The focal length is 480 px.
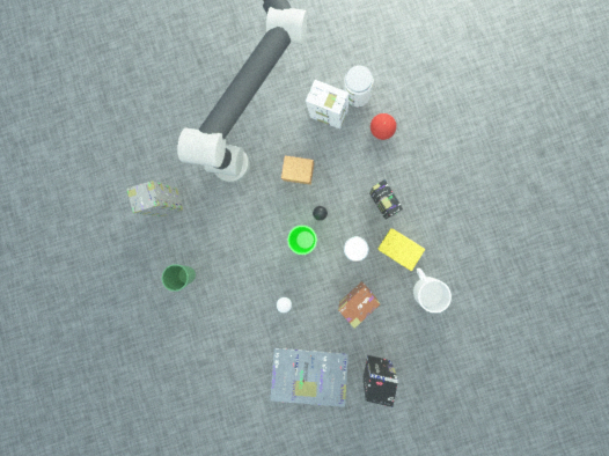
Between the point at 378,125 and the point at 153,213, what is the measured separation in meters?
0.671

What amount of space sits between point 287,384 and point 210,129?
0.745 metres

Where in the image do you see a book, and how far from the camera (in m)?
[309, 377], 1.380 m

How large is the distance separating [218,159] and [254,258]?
1.271 feet

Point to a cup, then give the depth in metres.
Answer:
(177, 277), 1.419 metres

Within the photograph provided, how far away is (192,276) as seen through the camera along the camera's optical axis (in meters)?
1.388

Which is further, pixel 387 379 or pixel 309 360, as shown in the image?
pixel 309 360

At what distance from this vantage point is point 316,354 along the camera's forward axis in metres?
1.380

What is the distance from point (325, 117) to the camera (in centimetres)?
132.8

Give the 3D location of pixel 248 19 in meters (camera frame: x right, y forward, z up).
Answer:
(-0.172, 1.434, 0.641)

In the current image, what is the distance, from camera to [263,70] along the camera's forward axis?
113.5 centimetres

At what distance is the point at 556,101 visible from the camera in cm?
134.7

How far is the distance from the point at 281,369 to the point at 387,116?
0.777 metres

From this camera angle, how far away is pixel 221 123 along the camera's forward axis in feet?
3.648

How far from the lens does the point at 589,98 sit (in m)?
1.339

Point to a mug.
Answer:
[431,293]

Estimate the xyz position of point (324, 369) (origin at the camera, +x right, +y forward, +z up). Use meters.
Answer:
(0.058, 1.377, -0.397)

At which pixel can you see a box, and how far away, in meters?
[380, 381], 1.185 meters

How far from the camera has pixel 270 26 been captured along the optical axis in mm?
1142
